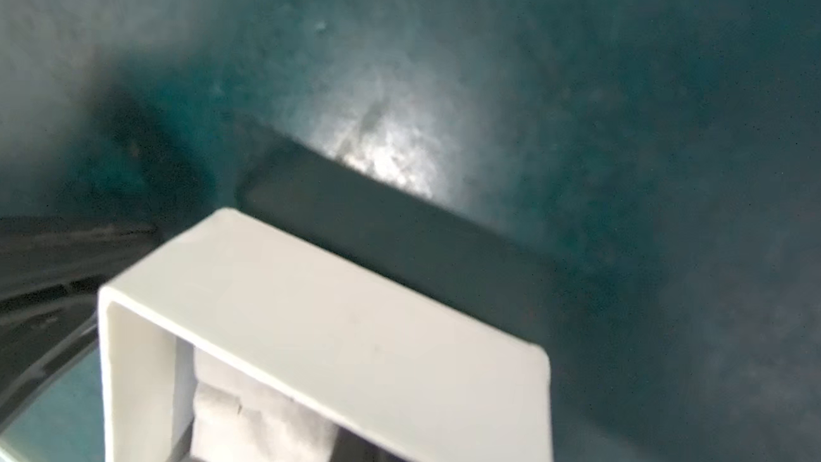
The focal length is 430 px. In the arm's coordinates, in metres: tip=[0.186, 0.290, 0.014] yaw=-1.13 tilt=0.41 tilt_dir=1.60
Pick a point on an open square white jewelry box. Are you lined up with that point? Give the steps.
Open square white jewelry box: pixel (340, 321)
Going straight down, the gripper lands at: (375, 396)
Error right in the picture ≈ -0.002 m
Error up in the picture ≈ 0.029 m
Picture right, in the arm's axes = (cos(yaw), sin(yaw)) = (cos(-1.13), sin(-1.13)) = (0.427, -0.904)
Picture up, in the arm's axes = (-sin(yaw), cos(yaw)) = (0.904, 0.427)
Move = error right × picture right + error up × picture up = -0.002 × (0.427, -0.904) + 0.029 × (0.904, 0.427) = (0.025, 0.014) m
New position = tip + move = (0.186, 0.290) + (0.025, 0.014) = (0.211, 0.304) m
Distance to move = √(0.025² + 0.014²) = 0.029 m
Lined up (within 0.02 m)? 0.029 ≥ 0.02, so no
